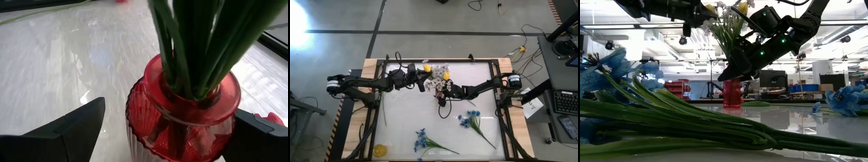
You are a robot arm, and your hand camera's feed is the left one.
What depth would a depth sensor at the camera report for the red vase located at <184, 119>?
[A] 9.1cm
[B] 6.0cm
B

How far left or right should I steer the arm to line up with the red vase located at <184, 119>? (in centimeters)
right by 0.7cm

